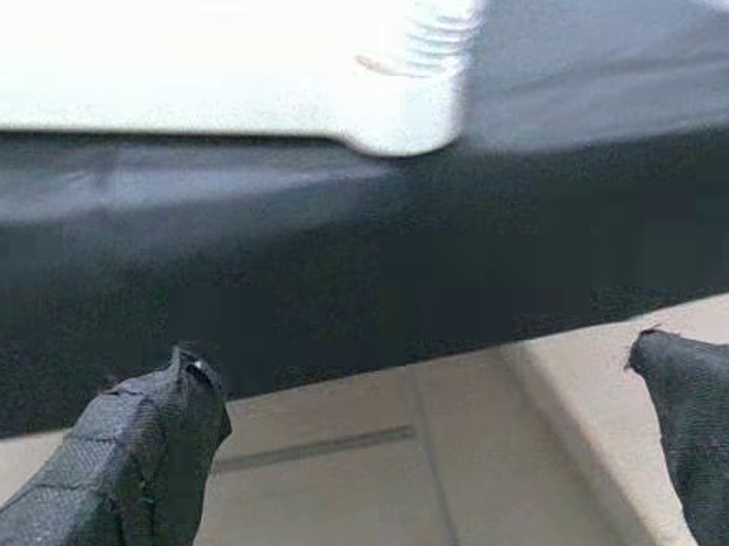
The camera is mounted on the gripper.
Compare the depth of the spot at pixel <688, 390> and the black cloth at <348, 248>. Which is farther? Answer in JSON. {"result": "black cloth at <348, 248>"}
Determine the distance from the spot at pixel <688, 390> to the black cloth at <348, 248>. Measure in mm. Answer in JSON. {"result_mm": 263}
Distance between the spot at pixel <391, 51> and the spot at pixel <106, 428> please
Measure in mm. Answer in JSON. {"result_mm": 272}
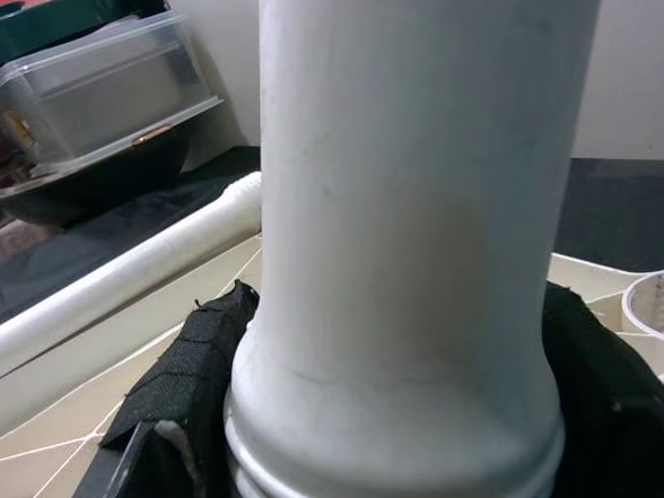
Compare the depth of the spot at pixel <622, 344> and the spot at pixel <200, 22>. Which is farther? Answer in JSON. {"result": "spot at pixel <200, 22>"}
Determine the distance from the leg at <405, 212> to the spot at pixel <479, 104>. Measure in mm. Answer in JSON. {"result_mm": 16}
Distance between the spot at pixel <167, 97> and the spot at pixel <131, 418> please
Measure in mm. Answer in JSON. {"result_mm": 746}
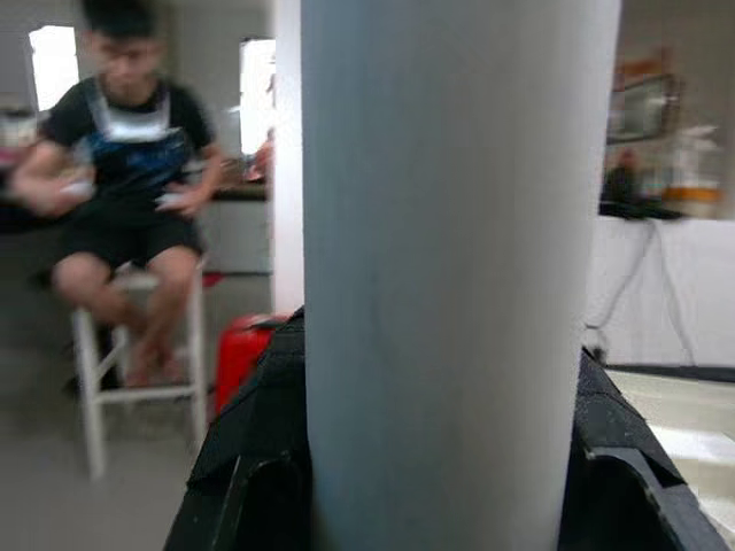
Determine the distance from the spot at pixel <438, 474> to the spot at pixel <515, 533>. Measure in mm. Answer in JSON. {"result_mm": 13}
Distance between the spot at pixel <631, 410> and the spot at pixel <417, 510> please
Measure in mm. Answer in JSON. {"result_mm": 34}
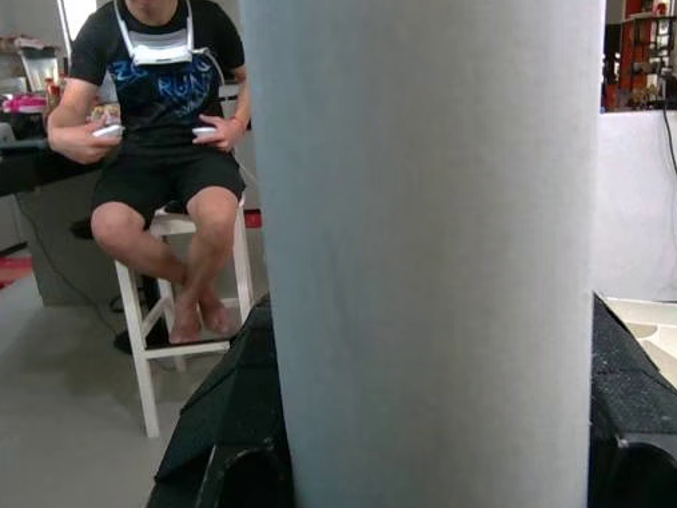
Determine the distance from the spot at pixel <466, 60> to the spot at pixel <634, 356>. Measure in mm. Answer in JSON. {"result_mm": 44}
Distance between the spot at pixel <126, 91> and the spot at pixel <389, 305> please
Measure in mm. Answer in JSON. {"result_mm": 1431}
